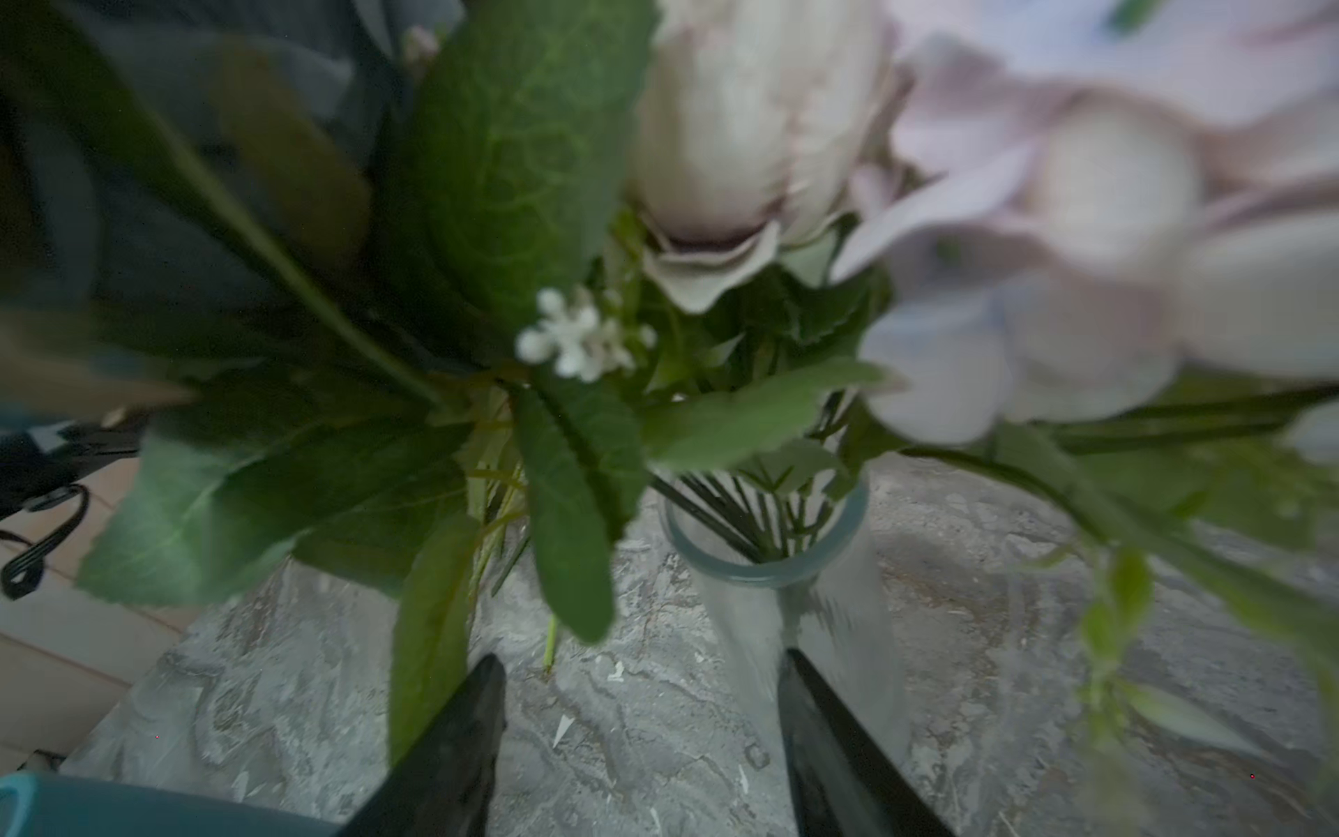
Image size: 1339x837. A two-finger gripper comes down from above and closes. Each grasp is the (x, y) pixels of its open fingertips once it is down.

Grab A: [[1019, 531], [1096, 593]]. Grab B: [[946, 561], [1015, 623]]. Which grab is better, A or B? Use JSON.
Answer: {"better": "A", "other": "misses"}

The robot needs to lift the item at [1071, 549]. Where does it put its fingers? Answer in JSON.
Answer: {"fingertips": [[1022, 535], [1082, 593]]}

